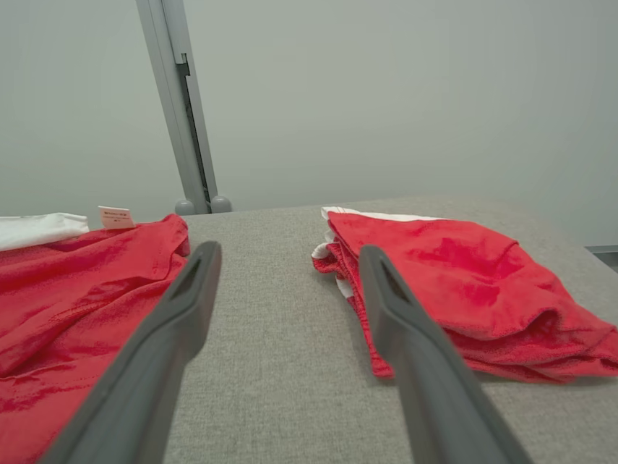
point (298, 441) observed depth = 177 mm
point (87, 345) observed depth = 214 mm
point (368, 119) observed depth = 623 mm
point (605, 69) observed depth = 598 mm
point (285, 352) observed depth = 222 mm
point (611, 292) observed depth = 281 mm
